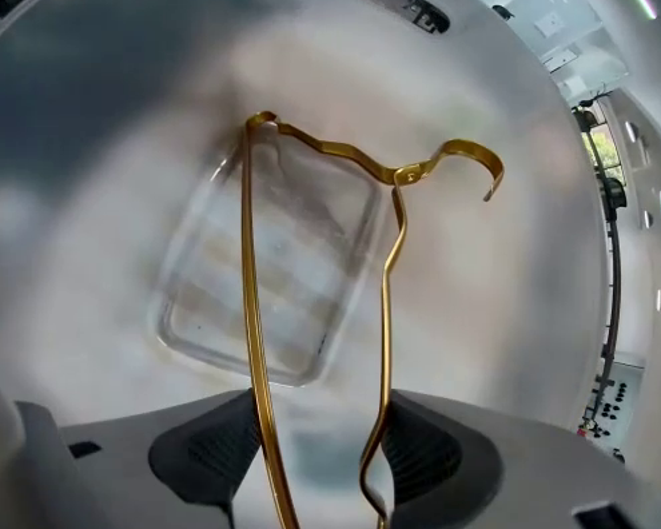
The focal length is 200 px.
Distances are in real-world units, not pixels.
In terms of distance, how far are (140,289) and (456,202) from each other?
0.52 meters

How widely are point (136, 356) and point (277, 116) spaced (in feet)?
1.10

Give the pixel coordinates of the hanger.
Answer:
(247, 293)

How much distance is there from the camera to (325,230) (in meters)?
0.25

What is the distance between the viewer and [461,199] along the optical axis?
37.4cm

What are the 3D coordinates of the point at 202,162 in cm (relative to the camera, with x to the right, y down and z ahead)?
(-14.5, -12.2, 19.8)

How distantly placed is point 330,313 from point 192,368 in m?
0.17

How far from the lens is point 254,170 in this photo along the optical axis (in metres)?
0.22

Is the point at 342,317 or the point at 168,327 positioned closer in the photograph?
the point at 168,327

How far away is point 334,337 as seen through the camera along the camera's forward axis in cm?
24.2

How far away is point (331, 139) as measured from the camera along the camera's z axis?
0.26 meters

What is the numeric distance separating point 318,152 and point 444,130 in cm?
34.6

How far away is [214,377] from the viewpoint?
18.6 centimetres

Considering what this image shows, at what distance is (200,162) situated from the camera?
0.649ft

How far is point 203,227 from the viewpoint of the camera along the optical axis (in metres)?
0.20

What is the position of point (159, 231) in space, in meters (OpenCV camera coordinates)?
(-0.183, -0.040, 0.177)

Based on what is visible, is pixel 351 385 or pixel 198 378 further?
pixel 351 385

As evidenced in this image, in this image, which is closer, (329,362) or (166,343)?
(166,343)
